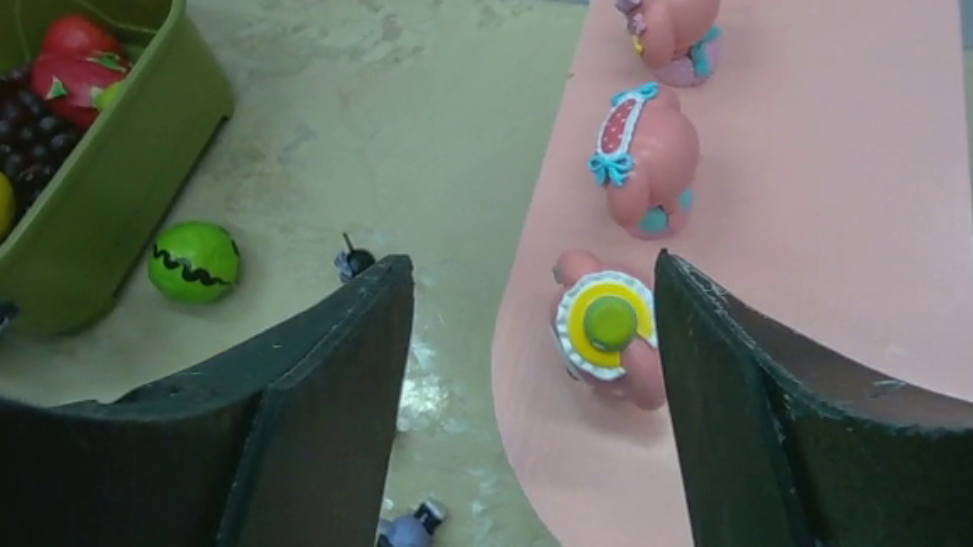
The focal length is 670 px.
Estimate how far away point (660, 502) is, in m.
0.23
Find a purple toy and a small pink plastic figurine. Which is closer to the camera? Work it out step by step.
Purple toy: pixel (405, 539), depth ~ 52.2 cm
Small pink plastic figurine: pixel (603, 310), depth ~ 20.6 cm
Comparison: 20.6 < 52.2
Closer to the camera: small pink plastic figurine
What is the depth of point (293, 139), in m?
0.77
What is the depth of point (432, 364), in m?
0.63
